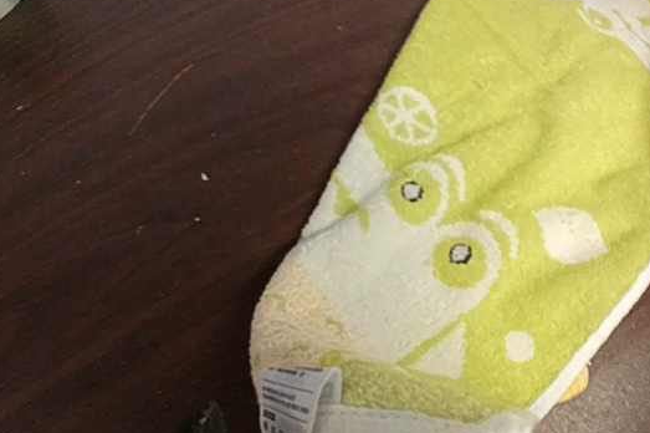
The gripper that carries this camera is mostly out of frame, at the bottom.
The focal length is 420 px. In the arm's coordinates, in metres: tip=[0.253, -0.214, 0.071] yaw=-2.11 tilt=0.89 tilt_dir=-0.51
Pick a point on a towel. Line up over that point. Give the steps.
Towel: pixel (518, 181)
Going straight down, the gripper lands at: (329, 422)
Error right in the image: about 0.085 m
Error up in the image: about 0.099 m
Image right, in the arm's axes = (cos(yaw), sin(yaw)) = (cos(-2.11), sin(-2.11)) = (-0.513, -0.858)
Image up, in the arm's axes = (-sin(yaw), cos(yaw)) = (0.858, -0.513)
Move = error right * image right + error up * image up = 0.085 * (-0.513, -0.858) + 0.099 * (0.858, -0.513) = (0.041, -0.124) m
Goal = tip + move = (0.253, -0.214) + (0.041, -0.124) = (0.294, -0.338) m
Distance to move = sqrt(0.041^2 + (-0.124)^2) = 0.131 m
Already lined up (within 0.02 m)? 0.131 >= 0.02, so no
